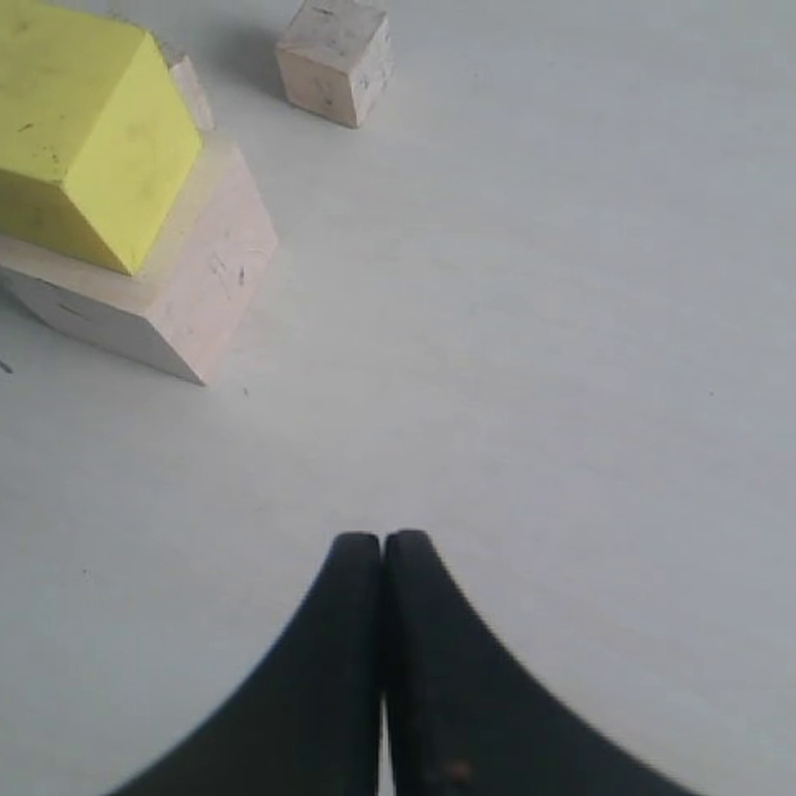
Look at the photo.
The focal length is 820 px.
> If the picture were rotated 90 degrees to the right, would the smallest cube @ (335, 57) sit above or below the yellow cube @ (52, 116)?
below
> In a depth map where nearer surfaces are rendered brighter, which of the yellow cube @ (52, 116) or the smallest cube @ (335, 57) would appear brighter?
the yellow cube
> Of the statements the smallest cube @ (335, 57) is nearer or the yellow cube @ (52, 116) is nearer, regarding closeness to the lens, which one holds?
the yellow cube is nearer
> A lid slides in horizontally and hides the smallest cube @ (335, 57) only after hiding the yellow cube @ (52, 116). From which side of the image does it enter: right or left?
left
